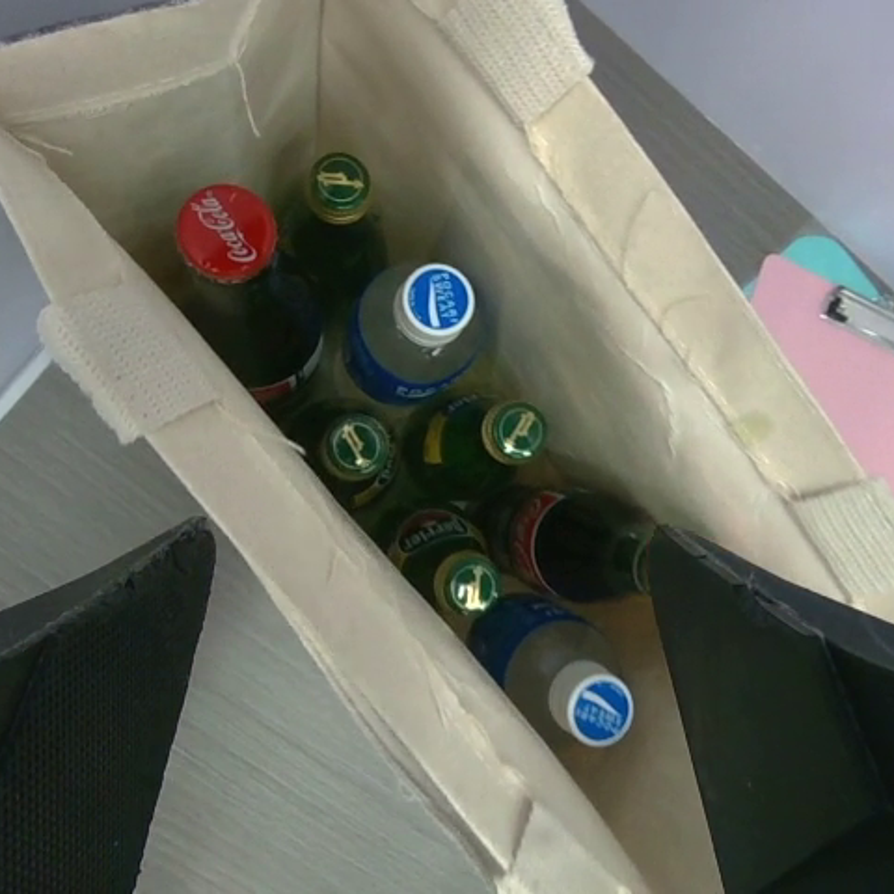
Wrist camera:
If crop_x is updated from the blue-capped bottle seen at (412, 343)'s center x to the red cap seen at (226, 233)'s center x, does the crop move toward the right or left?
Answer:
left
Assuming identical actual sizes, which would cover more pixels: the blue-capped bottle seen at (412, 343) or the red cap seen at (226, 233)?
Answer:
the red cap
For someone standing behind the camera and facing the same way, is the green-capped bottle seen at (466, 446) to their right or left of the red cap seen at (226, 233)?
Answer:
right
